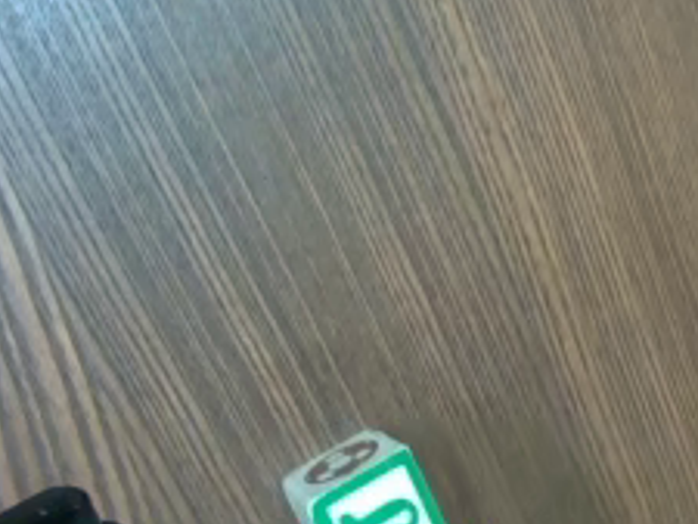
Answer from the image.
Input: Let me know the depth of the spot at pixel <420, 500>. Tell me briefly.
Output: The spot at pixel <420, 500> sits about 10.8 in away.
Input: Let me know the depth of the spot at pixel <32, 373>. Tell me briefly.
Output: The spot at pixel <32, 373> sits about 10.9 in away.
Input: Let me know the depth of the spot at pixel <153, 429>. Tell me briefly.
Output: The spot at pixel <153, 429> sits about 11.3 in away.
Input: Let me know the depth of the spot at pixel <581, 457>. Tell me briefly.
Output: The spot at pixel <581, 457> sits about 12.6 in away.
